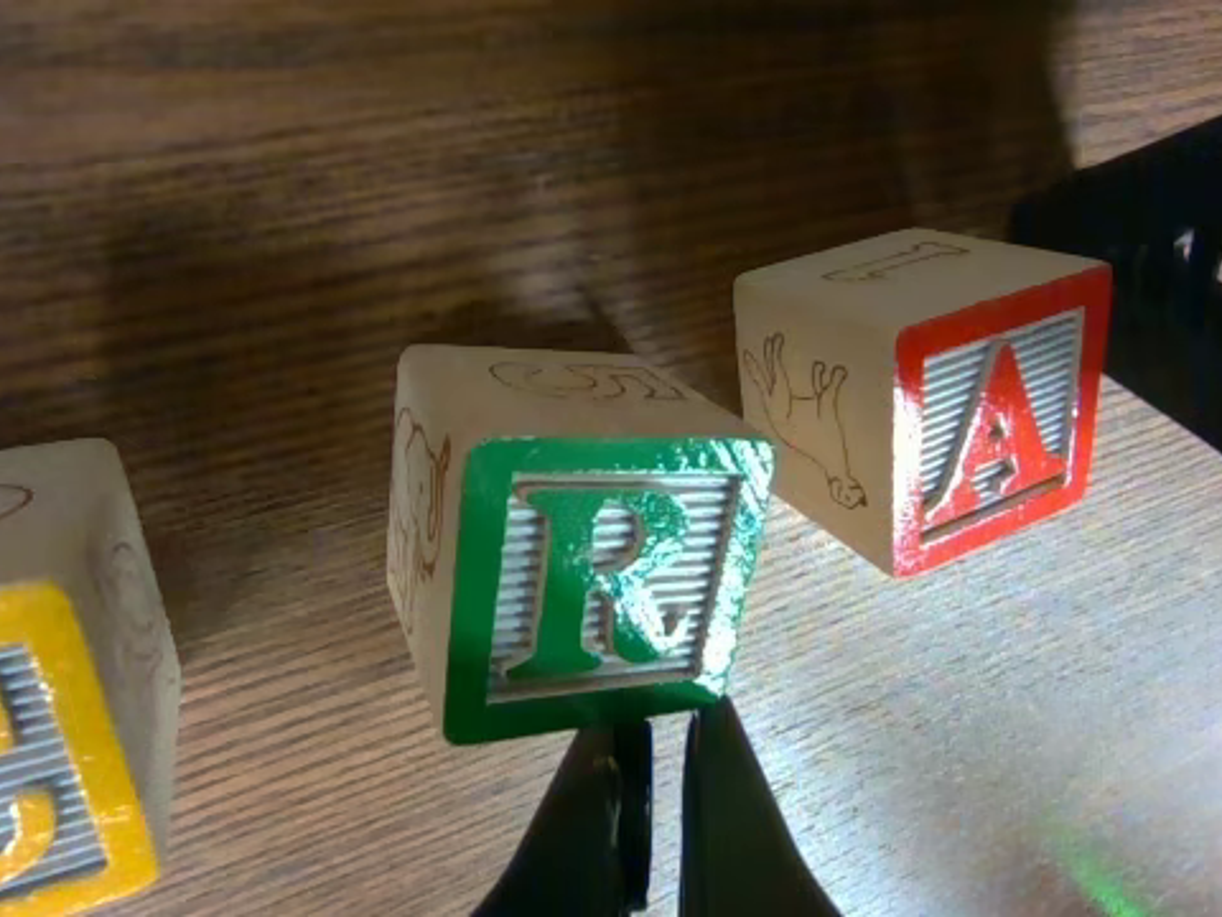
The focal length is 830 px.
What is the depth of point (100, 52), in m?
0.071
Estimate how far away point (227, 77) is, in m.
0.076
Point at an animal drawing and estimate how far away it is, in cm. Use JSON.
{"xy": [421, 459], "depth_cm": 8.1}
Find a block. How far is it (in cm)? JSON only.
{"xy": [579, 482], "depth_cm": 7.2}
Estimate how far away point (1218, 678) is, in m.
0.198
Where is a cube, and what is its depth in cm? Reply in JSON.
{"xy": [920, 334], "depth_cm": 8.2}
